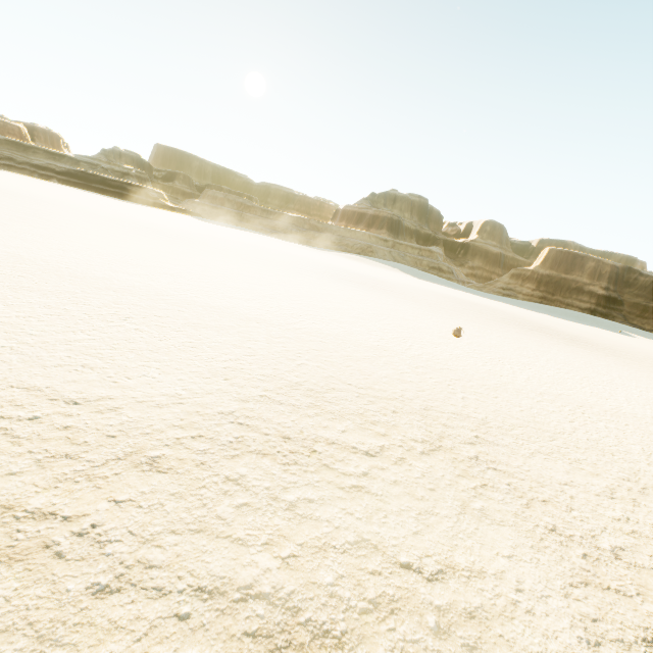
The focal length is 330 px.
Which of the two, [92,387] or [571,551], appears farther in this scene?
[92,387]

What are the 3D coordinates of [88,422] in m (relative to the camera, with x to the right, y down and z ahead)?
(-2.64, 1.07, 3.62)

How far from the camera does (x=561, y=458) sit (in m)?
5.62

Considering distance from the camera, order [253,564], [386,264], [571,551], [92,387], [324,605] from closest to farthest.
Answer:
[324,605] → [253,564] → [571,551] → [92,387] → [386,264]

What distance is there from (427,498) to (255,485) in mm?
1984

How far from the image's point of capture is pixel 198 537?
266 centimetres

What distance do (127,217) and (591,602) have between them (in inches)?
1606

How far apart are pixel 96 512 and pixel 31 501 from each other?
1.66ft

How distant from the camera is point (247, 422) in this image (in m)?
4.36

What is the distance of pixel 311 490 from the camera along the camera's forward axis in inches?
137

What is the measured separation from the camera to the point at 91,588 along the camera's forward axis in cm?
215

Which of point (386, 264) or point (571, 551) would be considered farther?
point (386, 264)

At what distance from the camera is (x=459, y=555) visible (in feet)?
10.3

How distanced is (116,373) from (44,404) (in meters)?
1.03

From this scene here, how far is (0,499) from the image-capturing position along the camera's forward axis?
101 inches

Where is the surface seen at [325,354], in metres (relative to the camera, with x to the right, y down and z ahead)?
(-0.01, 0.67, 7.81)

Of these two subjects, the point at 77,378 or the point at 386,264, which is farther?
the point at 386,264

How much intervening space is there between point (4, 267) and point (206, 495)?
9052mm

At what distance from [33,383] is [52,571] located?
276 cm

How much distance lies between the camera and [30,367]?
4.34 metres

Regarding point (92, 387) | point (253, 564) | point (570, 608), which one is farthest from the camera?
point (92, 387)

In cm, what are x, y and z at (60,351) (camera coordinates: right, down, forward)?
(-402, 38, 493)

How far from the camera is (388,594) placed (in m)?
2.60
